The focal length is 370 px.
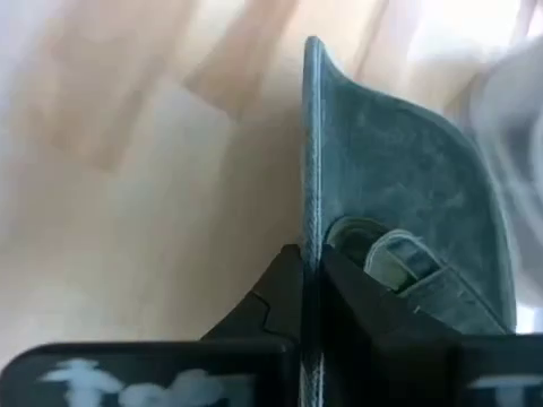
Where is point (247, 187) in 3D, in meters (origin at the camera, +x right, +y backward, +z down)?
(-0.012, -0.181, -0.008)

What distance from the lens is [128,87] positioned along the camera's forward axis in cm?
14.8

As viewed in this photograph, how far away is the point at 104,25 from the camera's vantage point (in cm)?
14.2

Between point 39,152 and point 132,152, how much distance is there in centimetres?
3.3

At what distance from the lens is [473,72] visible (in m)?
0.278

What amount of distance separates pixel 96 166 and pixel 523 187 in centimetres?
27.7

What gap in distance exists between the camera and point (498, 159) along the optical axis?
0.264 meters

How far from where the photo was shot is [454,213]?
15.5 cm

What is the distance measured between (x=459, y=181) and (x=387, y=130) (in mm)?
41

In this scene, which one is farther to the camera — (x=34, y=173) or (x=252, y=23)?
(x=252, y=23)

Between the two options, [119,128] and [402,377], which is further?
[119,128]

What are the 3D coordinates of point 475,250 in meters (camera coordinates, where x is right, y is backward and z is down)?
(0.087, -0.155, 0.020)

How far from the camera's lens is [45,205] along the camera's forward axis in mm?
136

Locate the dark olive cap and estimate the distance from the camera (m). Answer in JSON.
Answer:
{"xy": [310, 215], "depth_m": 0.100}

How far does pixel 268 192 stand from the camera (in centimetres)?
18.8

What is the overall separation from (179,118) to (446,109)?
0.651 feet

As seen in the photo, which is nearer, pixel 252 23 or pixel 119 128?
pixel 119 128

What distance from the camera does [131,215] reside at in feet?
0.500
